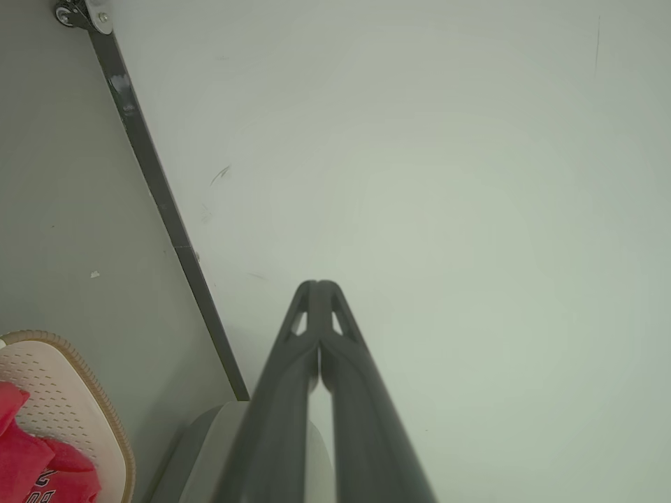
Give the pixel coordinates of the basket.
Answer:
(80, 412)

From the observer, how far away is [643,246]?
0.447 meters

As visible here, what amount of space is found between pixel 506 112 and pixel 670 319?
39.5 centimetres

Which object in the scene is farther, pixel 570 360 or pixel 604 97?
pixel 570 360

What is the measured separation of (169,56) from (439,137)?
384 mm

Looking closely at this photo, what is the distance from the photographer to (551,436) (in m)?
0.614

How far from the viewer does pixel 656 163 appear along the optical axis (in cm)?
41.0

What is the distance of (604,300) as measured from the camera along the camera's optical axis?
48.7 centimetres

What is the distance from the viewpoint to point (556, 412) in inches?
23.08

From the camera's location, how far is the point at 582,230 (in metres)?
0.450

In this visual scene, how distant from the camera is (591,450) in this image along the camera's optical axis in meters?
0.617

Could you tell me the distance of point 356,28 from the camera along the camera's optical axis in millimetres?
401

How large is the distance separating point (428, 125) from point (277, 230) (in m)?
0.270

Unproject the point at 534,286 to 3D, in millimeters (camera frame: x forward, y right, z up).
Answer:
(489, 280, -50)

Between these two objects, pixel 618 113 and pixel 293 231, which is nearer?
pixel 618 113

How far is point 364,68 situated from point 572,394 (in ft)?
1.965

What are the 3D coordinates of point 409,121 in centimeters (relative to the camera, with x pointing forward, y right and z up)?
(43.2, 9.4, 16.5)
